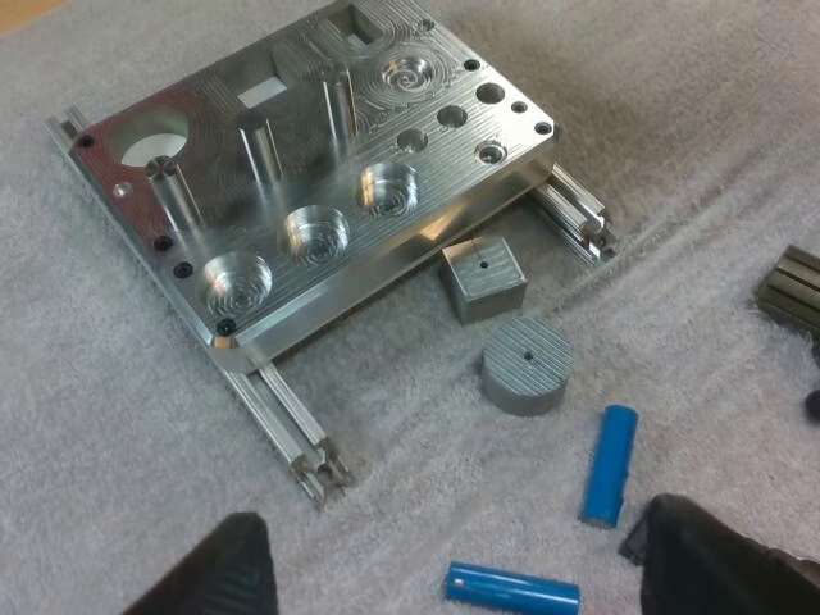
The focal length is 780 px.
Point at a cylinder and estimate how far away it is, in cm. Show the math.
Position in the image: (613, 454)
Endpoints: (598, 525), (622, 406)
Size in the image = sqrt((622 - 598)^2 + (525 - 406)^2) = 121 px
Actual size ≈ 6.6 cm
Depth = focal length * actual size / size in the image = 780 * 6.6 / 121 = 42.5 cm
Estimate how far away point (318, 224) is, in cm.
44.3
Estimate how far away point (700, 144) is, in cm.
53.8
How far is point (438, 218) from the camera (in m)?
0.449
